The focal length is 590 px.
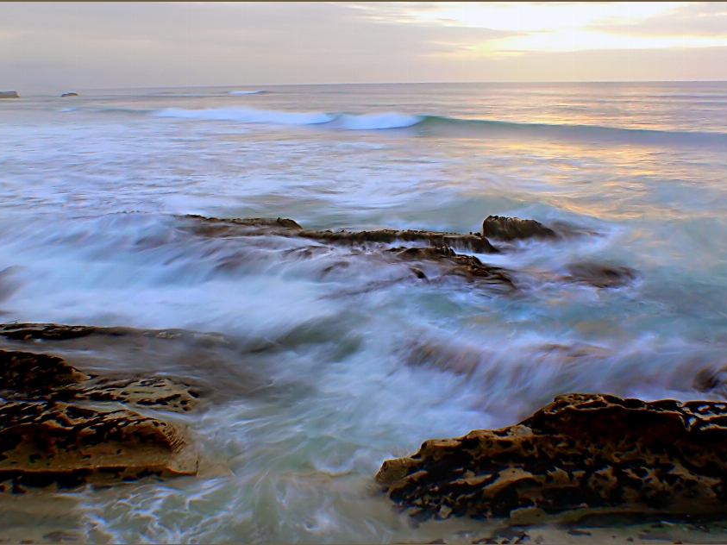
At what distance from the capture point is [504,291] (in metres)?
4.21

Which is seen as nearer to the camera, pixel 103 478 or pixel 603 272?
pixel 103 478

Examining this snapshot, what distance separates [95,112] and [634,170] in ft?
80.6

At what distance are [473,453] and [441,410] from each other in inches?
28.6

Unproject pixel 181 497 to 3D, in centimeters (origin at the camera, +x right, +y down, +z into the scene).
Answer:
(-67, 83, 219)

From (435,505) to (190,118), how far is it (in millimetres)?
25148

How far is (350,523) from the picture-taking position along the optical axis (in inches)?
82.6

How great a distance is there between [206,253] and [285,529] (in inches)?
126

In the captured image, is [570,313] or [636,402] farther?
[570,313]

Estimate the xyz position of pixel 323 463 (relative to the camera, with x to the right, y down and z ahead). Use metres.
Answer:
(-0.17, 0.81, 2.48)

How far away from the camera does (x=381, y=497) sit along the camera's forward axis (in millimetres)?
2202

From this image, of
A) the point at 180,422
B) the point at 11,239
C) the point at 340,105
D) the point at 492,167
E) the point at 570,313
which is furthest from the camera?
the point at 340,105

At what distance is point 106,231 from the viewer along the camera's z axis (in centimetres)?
565

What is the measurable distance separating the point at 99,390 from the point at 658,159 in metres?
11.0

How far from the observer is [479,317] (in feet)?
12.5

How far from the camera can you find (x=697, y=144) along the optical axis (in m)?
13.1

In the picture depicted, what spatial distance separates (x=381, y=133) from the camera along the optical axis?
19.3m

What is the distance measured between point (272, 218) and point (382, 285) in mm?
2443

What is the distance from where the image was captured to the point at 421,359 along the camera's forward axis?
11.2 ft

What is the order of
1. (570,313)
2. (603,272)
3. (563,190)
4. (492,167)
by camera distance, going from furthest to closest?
(492,167)
(563,190)
(603,272)
(570,313)

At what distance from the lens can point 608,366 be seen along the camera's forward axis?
3.23 m

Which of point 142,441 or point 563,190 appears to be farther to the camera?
point 563,190

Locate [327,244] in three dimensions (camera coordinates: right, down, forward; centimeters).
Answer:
(-31, -24, 502)
